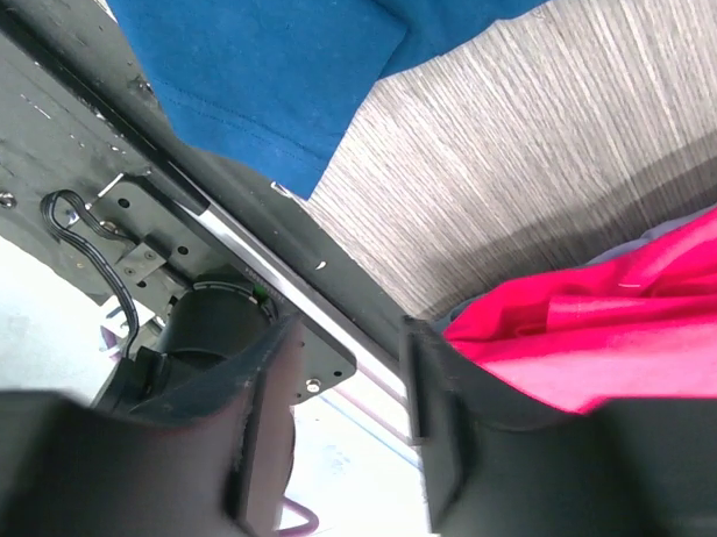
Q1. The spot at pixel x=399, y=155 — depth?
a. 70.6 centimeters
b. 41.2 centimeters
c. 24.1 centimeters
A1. c

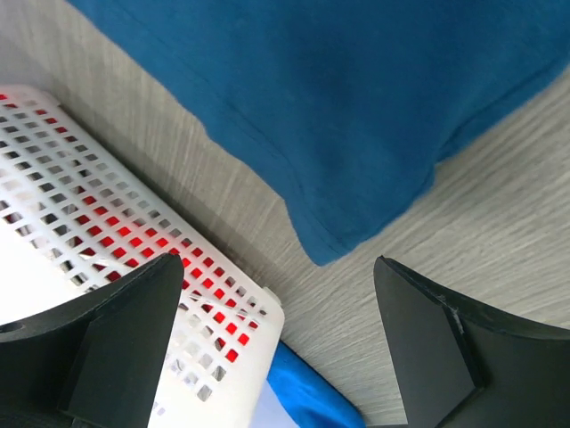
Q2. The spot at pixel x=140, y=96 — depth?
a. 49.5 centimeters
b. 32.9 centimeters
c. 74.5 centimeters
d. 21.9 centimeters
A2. d

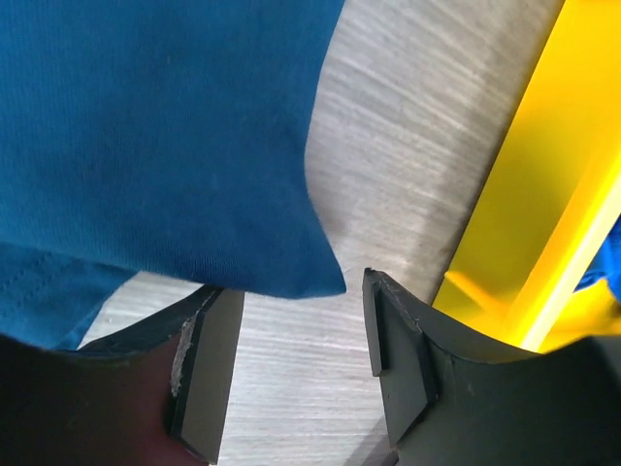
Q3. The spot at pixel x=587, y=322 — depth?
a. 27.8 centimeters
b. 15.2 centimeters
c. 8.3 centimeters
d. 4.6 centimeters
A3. a

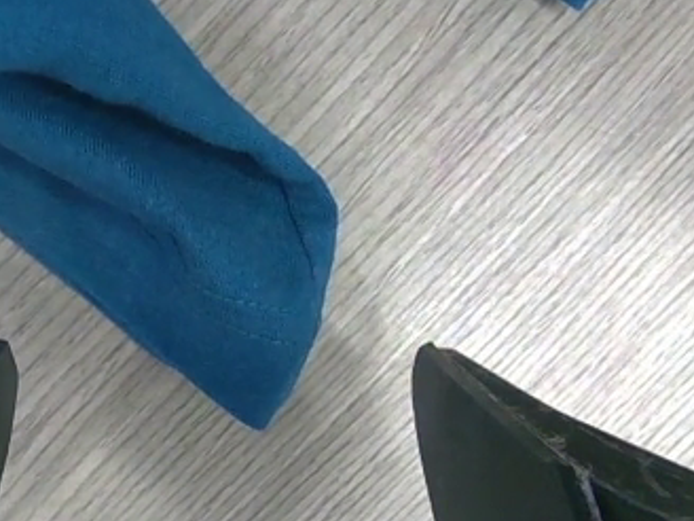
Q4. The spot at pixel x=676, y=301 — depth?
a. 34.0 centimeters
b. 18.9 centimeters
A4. b

